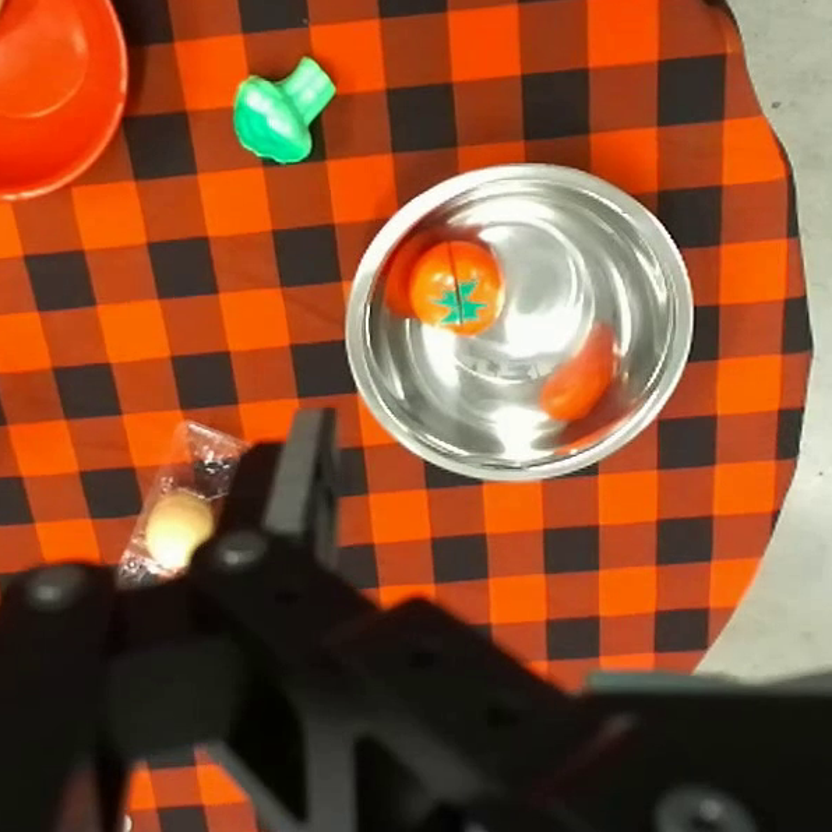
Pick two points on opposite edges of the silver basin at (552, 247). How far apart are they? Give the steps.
Physical size ~ 20.0 cm
Edges: (345, 322), (693, 322)
Size in pixels = 693 - 345 = 348 px
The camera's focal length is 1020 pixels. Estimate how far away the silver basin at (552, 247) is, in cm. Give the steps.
Depth = focal length * physical size / size in pixels = 1020 * 20.0 / 348 = 58.6 cm
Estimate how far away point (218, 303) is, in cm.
66.9
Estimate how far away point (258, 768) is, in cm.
11.3
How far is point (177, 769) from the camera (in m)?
0.84
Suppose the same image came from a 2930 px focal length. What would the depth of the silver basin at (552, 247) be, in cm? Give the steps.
Depth = focal length * physical size / size in pixels = 2930 * 20.0 / 348 = 168.4 cm
